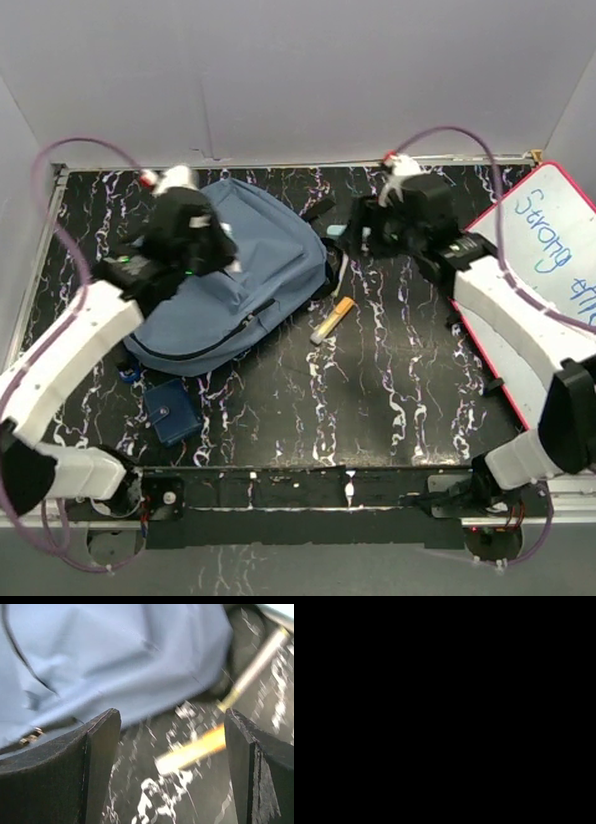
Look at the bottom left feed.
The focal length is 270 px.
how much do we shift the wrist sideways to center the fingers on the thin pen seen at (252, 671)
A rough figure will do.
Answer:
right: 9 cm
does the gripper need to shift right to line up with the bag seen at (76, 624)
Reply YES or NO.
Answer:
NO
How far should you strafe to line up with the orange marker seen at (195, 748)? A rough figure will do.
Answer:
right: 2 cm
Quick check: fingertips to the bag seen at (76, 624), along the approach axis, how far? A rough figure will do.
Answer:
13 cm
